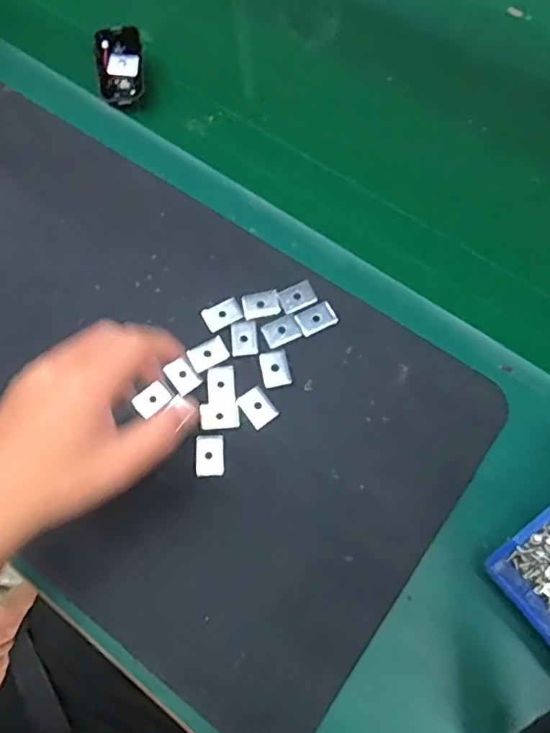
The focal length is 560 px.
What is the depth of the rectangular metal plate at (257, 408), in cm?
42.1
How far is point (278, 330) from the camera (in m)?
0.433
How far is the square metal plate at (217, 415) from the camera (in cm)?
41.4
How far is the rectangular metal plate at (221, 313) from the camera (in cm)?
44.5
